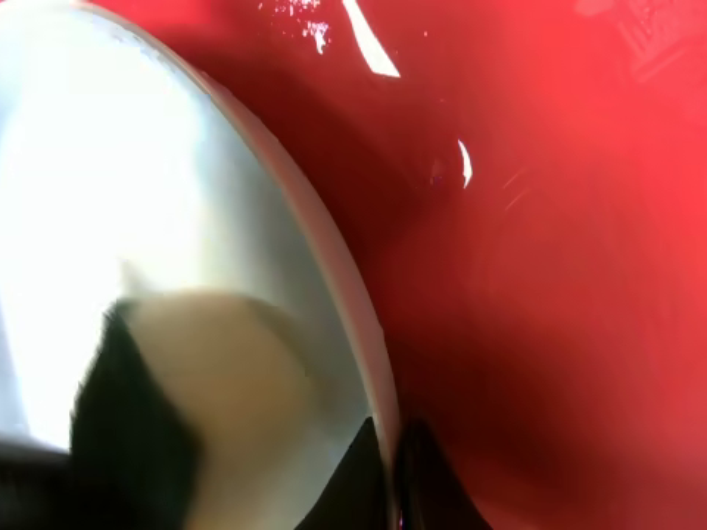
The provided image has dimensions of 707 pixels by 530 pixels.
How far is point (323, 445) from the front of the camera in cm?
10.5

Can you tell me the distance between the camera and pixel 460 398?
88mm

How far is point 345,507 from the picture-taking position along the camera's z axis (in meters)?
0.060

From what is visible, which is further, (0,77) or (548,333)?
(0,77)

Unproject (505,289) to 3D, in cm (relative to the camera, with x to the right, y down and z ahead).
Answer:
(2.6, 0.4, 7.9)

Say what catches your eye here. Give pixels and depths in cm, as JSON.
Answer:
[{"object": "glossy pale light-blue round plate", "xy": [121, 221], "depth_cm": 12.8}, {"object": "large red rectangular plastic tray", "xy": [591, 296], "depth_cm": 7.2}]

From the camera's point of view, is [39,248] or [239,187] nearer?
[239,187]

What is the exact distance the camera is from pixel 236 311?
0.111m

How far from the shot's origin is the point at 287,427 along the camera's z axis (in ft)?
0.353

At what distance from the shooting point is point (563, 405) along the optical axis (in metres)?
0.077

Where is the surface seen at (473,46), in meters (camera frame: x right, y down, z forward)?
(0.019, -0.035, 0.075)

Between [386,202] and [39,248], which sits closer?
[386,202]

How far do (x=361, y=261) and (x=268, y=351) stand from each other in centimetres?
3.1

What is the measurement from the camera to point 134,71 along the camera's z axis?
112 millimetres

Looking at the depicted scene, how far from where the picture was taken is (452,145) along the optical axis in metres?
0.080

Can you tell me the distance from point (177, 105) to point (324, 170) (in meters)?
0.039

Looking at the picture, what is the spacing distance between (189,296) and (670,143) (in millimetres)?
104
